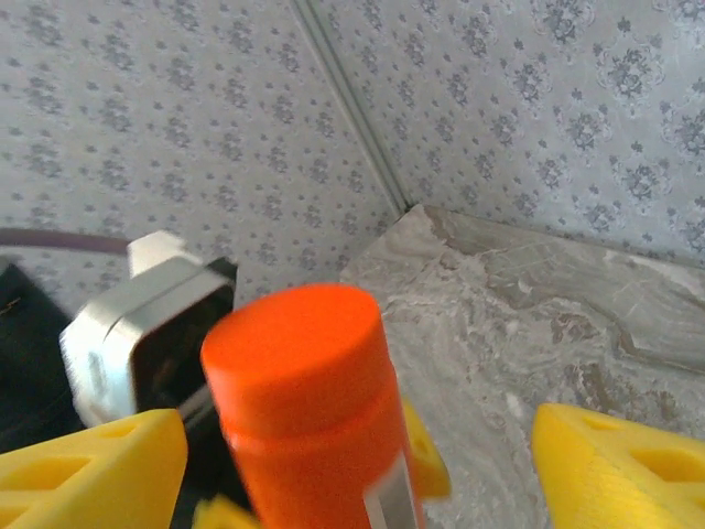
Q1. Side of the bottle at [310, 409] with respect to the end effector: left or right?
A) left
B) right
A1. A

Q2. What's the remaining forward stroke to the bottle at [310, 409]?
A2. 0.2 inches

